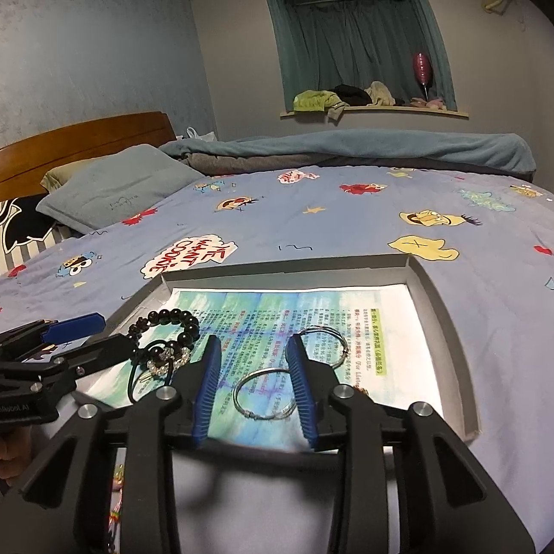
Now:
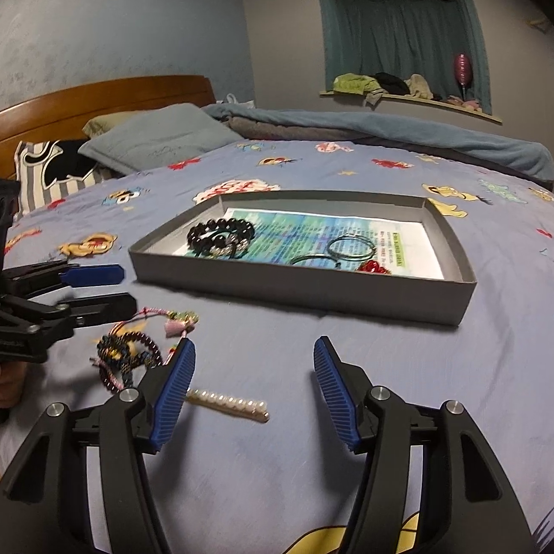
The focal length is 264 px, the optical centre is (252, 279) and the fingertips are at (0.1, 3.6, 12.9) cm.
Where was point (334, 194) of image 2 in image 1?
[292, 265]
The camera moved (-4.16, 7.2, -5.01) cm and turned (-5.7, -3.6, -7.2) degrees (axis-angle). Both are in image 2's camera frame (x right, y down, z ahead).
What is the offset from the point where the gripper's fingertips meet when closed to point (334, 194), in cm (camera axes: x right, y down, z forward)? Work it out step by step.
In image 1: (292, 265)
Lens distortion: too large to triangulate
Depth by eye ≈ 30.7 cm
Right of the camera ≈ 10.2 cm
Down from the camera ≈ -10.6 cm
Offset = (right, down, depth) − fingertips = (10.2, -10.6, 30.7) − (0.1, 3.6, 12.9) = (10.1, -14.2, 17.8) cm
Between the fingers? no
